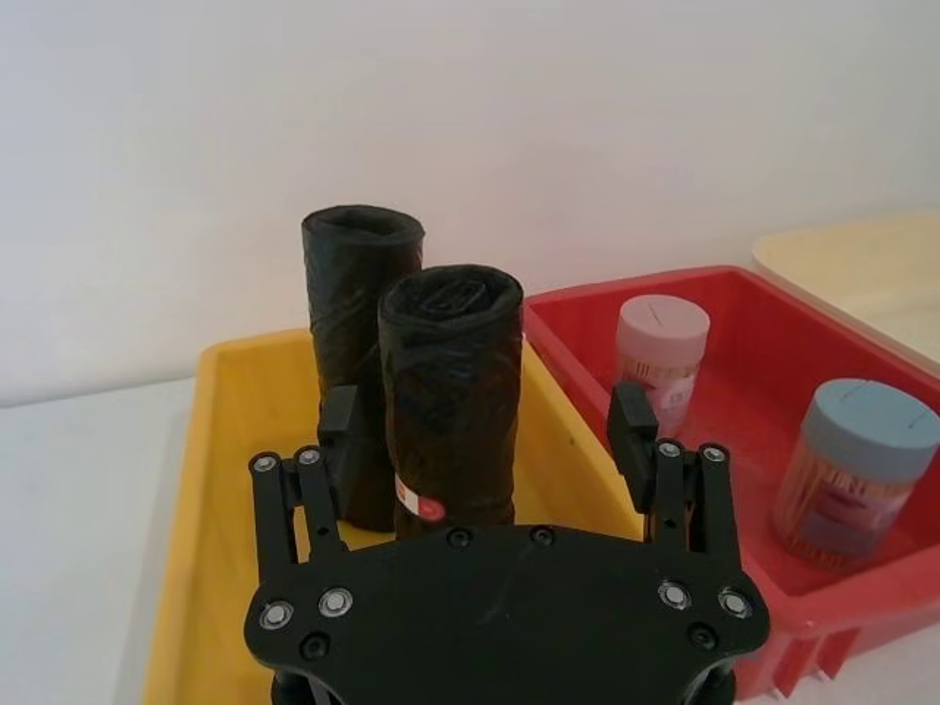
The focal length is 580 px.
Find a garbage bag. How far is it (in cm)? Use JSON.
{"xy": [448, 319], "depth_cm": 17.6}
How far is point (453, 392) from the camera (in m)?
0.177
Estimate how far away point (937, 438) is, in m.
0.257
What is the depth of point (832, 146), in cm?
53.3
